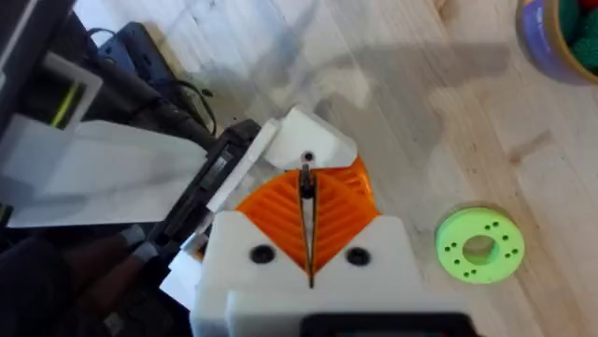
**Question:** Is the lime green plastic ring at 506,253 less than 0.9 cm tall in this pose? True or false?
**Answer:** false

